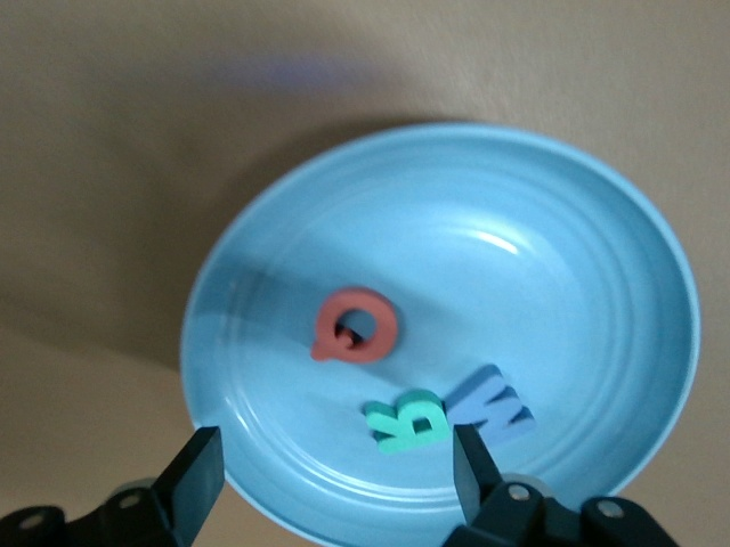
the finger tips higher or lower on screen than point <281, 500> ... higher
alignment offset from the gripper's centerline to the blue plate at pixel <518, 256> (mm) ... 68 to the right, 66 up
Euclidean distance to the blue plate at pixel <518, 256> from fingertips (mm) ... 95
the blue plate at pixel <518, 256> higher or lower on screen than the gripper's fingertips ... higher
